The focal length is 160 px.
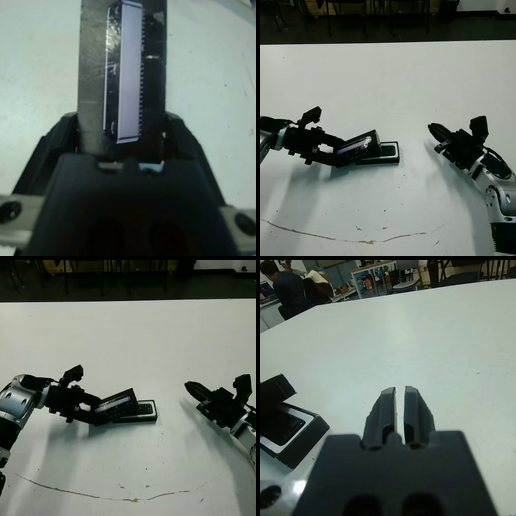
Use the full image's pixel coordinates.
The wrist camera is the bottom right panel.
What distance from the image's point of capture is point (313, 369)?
0.313 m

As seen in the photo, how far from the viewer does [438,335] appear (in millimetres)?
279

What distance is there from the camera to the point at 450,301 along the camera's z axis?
1.306 ft

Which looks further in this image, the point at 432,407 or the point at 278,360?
the point at 278,360

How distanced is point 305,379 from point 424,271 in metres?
3.461

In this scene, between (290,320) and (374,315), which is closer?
(374,315)

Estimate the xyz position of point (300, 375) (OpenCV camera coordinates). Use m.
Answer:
(-0.162, -0.023, 0.306)

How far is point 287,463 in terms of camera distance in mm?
145

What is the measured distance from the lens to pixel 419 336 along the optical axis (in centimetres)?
29.6

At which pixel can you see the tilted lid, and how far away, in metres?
(260,396), 0.170 metres

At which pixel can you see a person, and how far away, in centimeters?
(286,287), 210.4 centimeters

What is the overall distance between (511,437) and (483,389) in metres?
0.058

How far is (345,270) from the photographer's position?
4.831 meters

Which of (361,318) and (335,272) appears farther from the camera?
(335,272)

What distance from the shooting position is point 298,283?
223.2 centimetres

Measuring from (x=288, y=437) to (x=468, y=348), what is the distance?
0.243 meters

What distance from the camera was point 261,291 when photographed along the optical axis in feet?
11.147

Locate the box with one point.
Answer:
(304,444)

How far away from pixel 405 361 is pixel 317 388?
142mm

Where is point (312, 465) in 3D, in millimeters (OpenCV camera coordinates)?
(-71, 72, 150)
